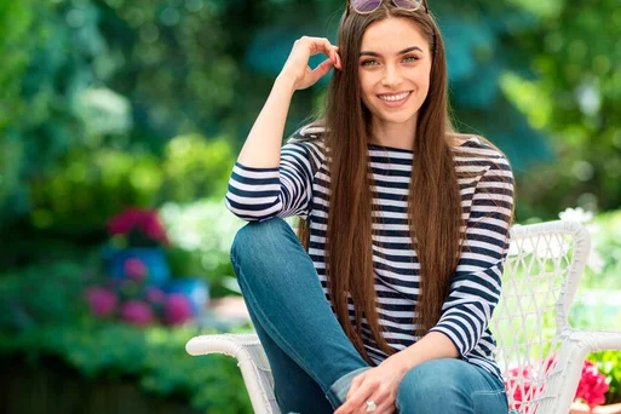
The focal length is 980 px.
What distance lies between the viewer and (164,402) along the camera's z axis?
5149 mm

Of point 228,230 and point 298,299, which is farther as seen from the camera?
point 228,230

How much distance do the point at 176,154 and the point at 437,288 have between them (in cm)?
1356

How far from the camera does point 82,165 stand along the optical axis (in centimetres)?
1002

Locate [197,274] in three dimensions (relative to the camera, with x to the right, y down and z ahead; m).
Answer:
(-1.12, 0.67, 9.76)

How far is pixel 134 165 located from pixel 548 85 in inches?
273

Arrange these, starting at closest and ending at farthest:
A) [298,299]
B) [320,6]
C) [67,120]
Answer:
[298,299], [67,120], [320,6]

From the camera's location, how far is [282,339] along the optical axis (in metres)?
2.13

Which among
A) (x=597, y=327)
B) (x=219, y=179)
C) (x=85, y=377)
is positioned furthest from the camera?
(x=219, y=179)

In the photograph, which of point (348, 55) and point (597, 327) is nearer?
point (348, 55)

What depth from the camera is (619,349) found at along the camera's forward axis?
2273 millimetres

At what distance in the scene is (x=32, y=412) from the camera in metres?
6.05

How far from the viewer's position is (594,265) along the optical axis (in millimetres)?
3424

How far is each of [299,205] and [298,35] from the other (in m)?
8.64

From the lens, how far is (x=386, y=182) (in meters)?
2.45

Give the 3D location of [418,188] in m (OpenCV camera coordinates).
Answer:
(0.26, -0.05, 2.40)

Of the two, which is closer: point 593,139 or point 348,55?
point 348,55

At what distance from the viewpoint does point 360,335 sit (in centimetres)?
234

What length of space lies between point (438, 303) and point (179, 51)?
10448mm

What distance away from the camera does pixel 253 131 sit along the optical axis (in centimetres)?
227

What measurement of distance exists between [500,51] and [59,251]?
19.9 feet

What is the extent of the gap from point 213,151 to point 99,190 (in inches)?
231

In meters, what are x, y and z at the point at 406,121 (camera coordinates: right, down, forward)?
(0.24, -0.22, 2.48)
